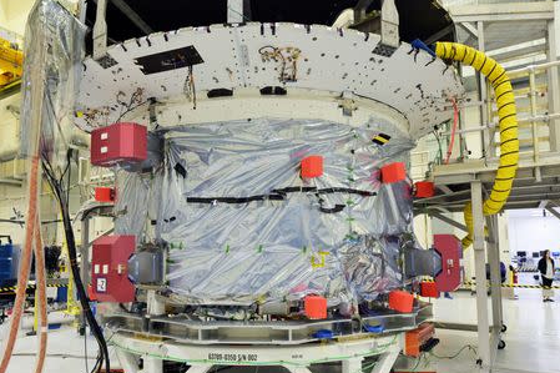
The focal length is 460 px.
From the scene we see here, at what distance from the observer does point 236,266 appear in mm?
4368

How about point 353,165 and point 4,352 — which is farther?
point 353,165

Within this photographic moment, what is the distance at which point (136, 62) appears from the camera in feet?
14.6

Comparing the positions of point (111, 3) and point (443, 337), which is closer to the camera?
point (111, 3)

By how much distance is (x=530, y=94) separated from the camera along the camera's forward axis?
191 inches

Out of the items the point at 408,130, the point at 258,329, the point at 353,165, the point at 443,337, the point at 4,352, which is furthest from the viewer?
the point at 443,337

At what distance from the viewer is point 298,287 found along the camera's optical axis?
171 inches

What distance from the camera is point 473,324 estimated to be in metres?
8.54

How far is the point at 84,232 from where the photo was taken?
604 cm

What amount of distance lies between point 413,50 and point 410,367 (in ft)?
12.5

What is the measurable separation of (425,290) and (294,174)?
2.31 meters

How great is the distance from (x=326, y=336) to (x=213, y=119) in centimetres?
239

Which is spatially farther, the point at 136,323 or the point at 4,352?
the point at 136,323

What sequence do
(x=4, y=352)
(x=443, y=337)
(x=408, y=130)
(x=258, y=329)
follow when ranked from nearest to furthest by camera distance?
(x=4, y=352) → (x=258, y=329) → (x=408, y=130) → (x=443, y=337)

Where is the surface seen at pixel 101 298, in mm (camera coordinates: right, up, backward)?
(-1731, -1095, -4388)

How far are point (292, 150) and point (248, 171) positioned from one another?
1.57 feet

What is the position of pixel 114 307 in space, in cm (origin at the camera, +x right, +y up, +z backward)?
(-179, -131, -488)

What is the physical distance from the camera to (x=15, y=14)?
2027cm

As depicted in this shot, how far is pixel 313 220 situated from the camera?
449cm

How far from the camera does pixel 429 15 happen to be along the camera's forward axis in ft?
18.2

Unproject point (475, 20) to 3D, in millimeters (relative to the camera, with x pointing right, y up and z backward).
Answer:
(2566, 2161, -6278)

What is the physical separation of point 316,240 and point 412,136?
9.96 ft

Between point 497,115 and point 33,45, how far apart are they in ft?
15.5
